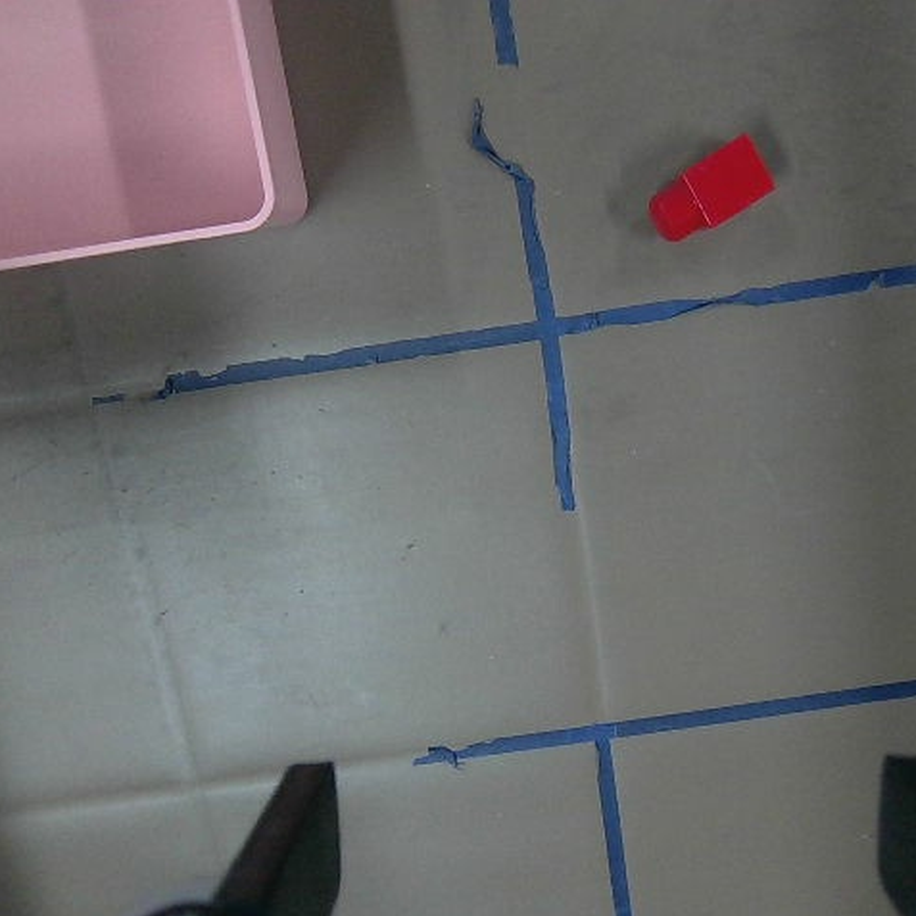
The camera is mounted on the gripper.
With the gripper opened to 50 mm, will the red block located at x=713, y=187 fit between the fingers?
Yes.
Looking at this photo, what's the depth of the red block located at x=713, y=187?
Estimated at 436 mm.
